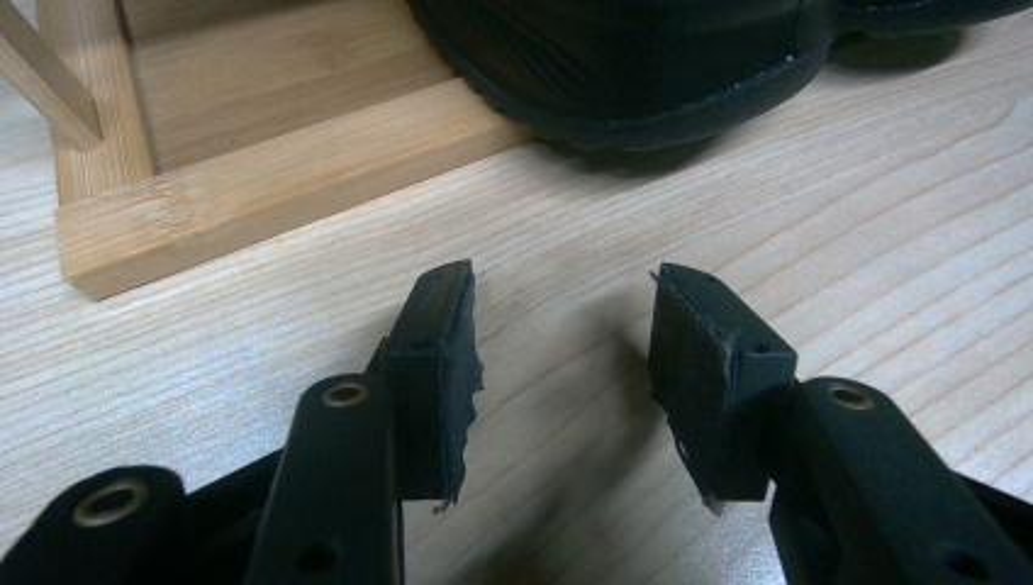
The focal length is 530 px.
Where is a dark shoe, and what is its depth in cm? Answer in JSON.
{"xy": [624, 74], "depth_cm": 10.0}
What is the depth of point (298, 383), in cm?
10.7
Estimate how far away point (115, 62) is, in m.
0.139
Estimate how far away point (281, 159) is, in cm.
12.2
